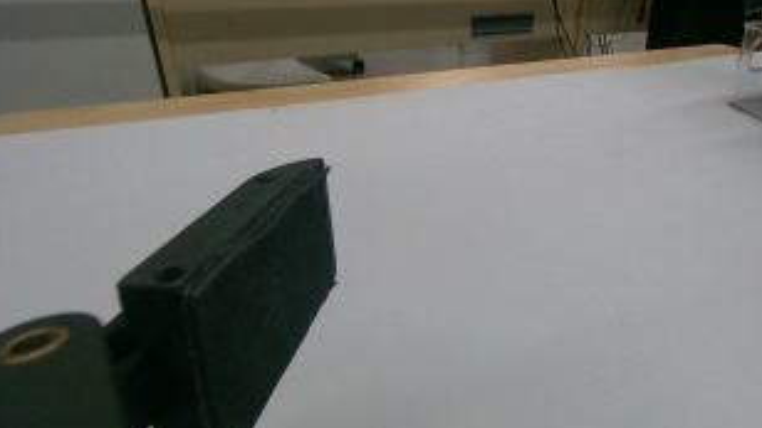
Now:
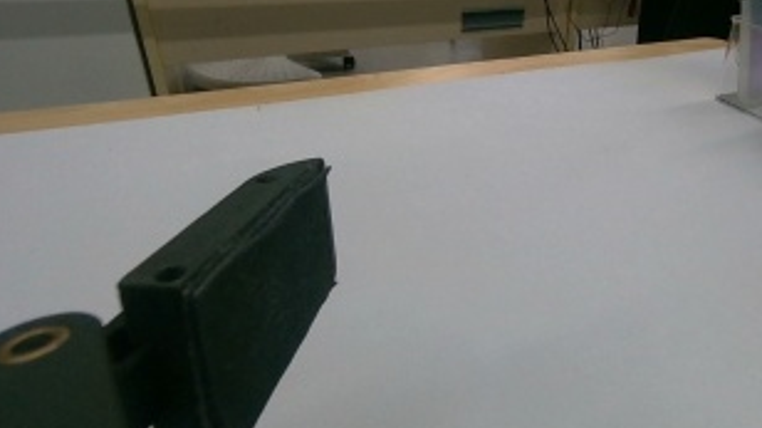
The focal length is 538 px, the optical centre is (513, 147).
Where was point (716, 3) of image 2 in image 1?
[727, 9]
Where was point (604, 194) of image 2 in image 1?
[614, 198]
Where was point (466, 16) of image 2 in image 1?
[476, 21]
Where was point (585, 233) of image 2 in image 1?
[595, 237]
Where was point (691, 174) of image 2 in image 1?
[701, 179]
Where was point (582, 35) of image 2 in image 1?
[591, 41]
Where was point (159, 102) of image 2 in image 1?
[174, 104]
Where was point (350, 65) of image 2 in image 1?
[359, 69]
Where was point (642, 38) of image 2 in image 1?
[651, 44]
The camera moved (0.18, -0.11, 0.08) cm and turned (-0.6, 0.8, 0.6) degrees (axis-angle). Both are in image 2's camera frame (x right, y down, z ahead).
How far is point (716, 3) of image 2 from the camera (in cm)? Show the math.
In image 1: (727, 9)
Lens distortion: small
With the camera's turn undone = (727, 9) rotated by (0.6, -0.8, -0.6) degrees = (717, 2)
Disparity in x = 717 - 716 = 1 px, too small to triangulate
Estimated depth: about 148.7 cm
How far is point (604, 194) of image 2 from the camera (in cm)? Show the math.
In image 1: (614, 198)
Lens distortion: small
With the camera's turn undone = (614, 198) rotated by (0.6, -0.8, -0.6) degrees = (607, 191)
Disparity in x = 607 - 604 = 3 px, too small to triangulate
Estimated depth: about 31.9 cm
